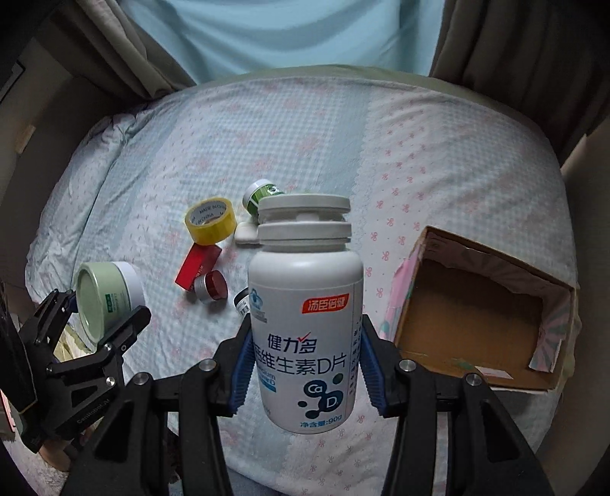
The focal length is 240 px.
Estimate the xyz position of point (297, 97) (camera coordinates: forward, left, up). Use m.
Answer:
(0.499, 0.020, 0.424)

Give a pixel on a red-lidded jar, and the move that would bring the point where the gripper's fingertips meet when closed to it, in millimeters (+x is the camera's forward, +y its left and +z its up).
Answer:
(212,286), offset (244, 159, -8)

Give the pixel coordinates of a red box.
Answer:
(198, 263)

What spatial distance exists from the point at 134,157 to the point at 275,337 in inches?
35.06

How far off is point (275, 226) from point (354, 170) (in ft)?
1.236

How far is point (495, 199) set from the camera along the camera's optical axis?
33.4cm

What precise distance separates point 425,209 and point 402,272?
0.129 meters

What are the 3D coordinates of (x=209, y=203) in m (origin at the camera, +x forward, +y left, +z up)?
(0.426, 0.188, 0.113)

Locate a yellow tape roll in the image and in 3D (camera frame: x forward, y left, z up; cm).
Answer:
(209, 221), at (40.7, 17.8, 7.3)

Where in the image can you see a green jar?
(259,194)

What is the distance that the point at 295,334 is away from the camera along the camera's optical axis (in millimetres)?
83

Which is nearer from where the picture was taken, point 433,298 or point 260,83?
point 433,298

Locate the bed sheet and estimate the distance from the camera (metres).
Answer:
(305, 145), 0.454 metres

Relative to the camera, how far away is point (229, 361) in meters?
0.080

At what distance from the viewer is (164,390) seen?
2.56 inches

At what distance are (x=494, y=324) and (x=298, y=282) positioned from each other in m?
0.399

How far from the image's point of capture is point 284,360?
0.283 ft

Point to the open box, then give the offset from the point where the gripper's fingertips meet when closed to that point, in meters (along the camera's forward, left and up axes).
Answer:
(476, 316), offset (0.173, -0.284, -0.057)

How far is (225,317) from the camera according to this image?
0.398m

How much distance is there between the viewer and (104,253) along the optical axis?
53.1 cm

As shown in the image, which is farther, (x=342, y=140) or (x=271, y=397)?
(x=342, y=140)

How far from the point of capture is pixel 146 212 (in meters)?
0.513

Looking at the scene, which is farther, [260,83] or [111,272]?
[260,83]
